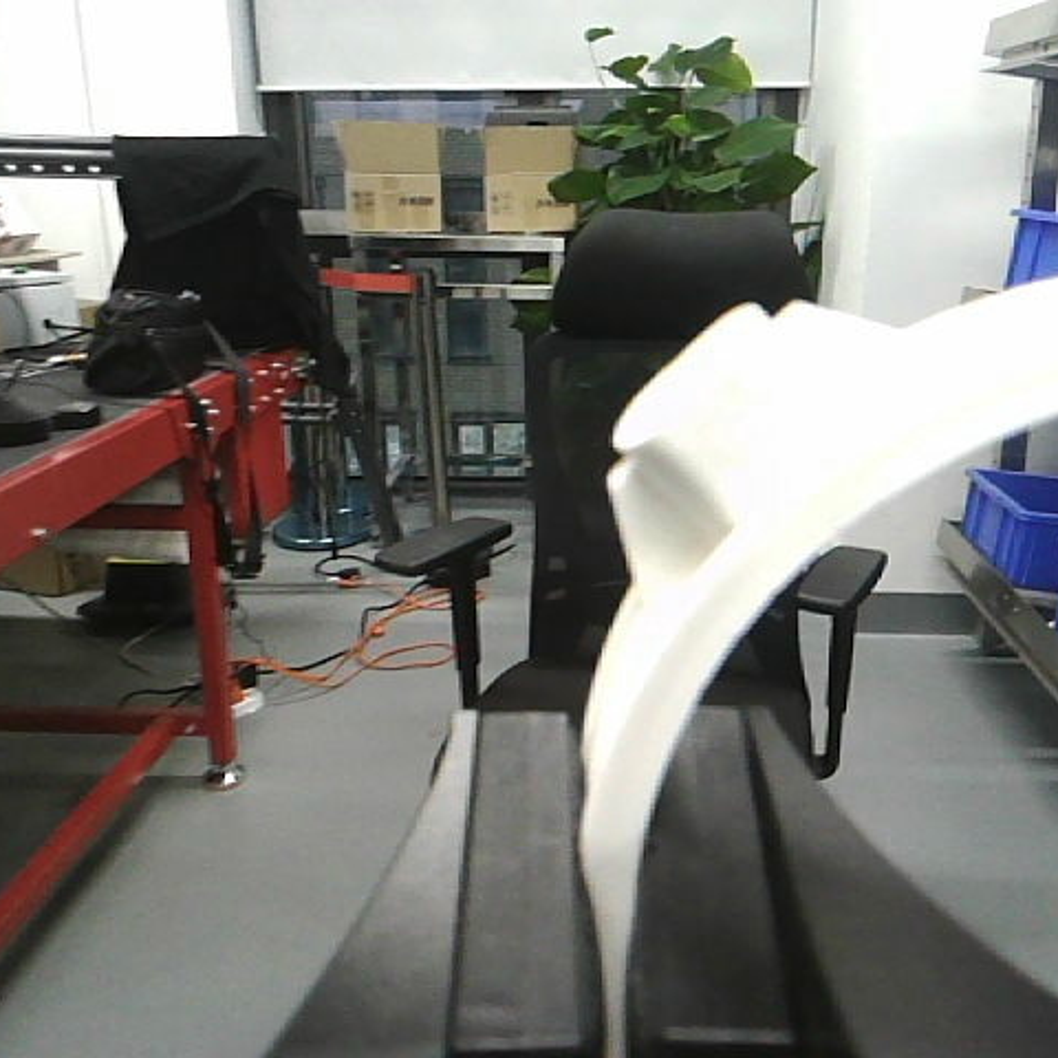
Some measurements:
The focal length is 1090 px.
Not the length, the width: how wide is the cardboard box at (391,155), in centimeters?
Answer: 25.2
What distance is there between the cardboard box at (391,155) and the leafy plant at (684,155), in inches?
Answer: 31.2
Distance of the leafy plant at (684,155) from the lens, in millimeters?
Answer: 2933
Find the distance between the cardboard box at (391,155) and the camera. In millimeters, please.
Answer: 2956
